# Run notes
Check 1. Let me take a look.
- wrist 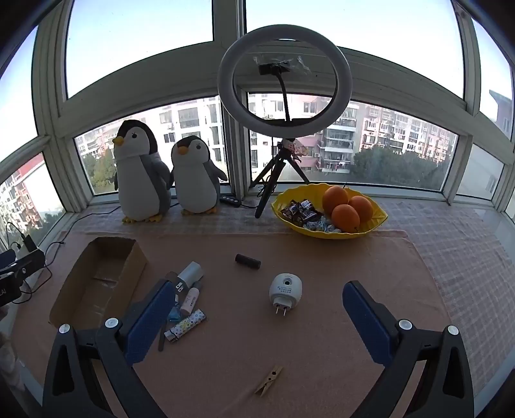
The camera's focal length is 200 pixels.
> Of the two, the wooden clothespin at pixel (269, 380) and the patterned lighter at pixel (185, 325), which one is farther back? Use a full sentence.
Between the wooden clothespin at pixel (269, 380) and the patterned lighter at pixel (185, 325), the greater distance from the camera belongs to the patterned lighter.
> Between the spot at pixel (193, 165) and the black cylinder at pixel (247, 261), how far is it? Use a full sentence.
In the real scene, the black cylinder at pixel (247, 261) and the spot at pixel (193, 165) are separated by 27.2 cm, point to point.
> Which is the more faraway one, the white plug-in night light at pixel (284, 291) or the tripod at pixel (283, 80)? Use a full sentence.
Of the two, the white plug-in night light at pixel (284, 291) and the tripod at pixel (283, 80), the farther is the tripod.
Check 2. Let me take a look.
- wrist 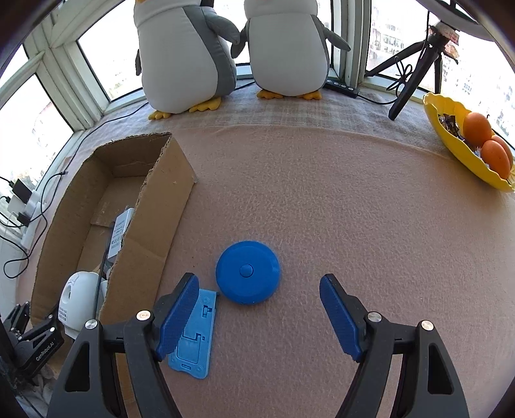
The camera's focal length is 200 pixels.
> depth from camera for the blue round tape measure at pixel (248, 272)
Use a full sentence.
Seen from the camera, the blue round tape measure at pixel (248, 272) lies at a depth of 13.9 cm.
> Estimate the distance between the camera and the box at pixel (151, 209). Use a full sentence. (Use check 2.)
The range from the camera to the box at pixel (151, 209) is 13.8 cm.
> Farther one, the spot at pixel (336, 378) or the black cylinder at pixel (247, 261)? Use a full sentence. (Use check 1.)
Comparing how far the spot at pixel (336, 378) and the black cylinder at pixel (247, 261) are from the camera, the farther is the black cylinder at pixel (247, 261).
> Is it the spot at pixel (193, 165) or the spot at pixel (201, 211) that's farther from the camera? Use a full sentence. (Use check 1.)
Between the spot at pixel (193, 165) and the spot at pixel (201, 211), the object deeper in the scene is the spot at pixel (201, 211).
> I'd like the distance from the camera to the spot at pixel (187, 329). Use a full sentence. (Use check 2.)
Relative to the camera, the spot at pixel (187, 329) sits at a depth of 13.5 cm.
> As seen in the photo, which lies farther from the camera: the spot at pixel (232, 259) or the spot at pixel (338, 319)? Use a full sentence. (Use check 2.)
When the spot at pixel (232, 259) and the spot at pixel (338, 319) are compared by camera distance, the farther is the spot at pixel (232, 259).
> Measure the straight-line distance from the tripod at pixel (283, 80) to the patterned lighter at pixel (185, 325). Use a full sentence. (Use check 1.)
The patterned lighter at pixel (185, 325) lies at a distance from the tripod at pixel (283, 80) of about 53.6 cm.
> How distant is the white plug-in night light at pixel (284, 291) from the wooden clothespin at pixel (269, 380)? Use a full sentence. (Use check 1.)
The estimated distance from the white plug-in night light at pixel (284, 291) to the wooden clothespin at pixel (269, 380) is 14.4 cm.
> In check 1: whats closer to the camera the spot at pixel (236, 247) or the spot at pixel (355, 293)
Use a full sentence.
In the comparison between the spot at pixel (236, 247) and the spot at pixel (355, 293), the closer to the camera is the spot at pixel (355, 293).
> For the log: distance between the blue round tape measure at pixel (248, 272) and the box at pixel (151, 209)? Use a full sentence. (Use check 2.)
The segment joining the blue round tape measure at pixel (248, 272) and the box at pixel (151, 209) has a length of 8.8 cm.
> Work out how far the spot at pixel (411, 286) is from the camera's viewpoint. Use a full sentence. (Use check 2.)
From where the picture was taken, the spot at pixel (411, 286) is about 12.7 cm away.
